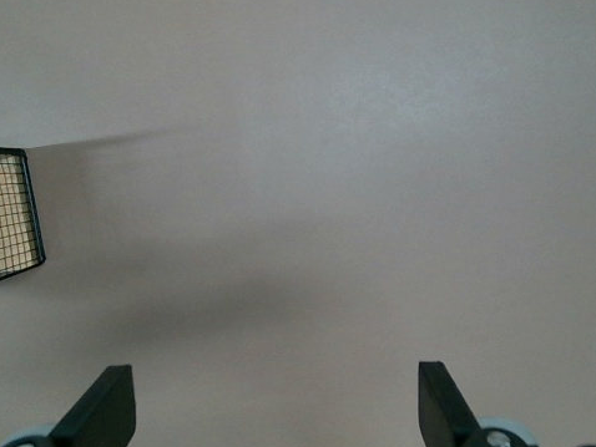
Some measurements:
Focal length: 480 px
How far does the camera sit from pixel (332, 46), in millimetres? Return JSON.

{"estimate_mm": 602}

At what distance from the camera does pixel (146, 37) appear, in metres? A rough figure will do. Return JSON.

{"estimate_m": 0.61}

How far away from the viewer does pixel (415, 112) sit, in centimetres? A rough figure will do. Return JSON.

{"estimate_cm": 61}

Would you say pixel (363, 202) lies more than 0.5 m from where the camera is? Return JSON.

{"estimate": true}

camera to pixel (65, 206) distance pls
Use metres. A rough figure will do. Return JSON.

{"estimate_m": 0.66}

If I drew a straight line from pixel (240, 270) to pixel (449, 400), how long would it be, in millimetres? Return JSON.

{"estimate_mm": 543}

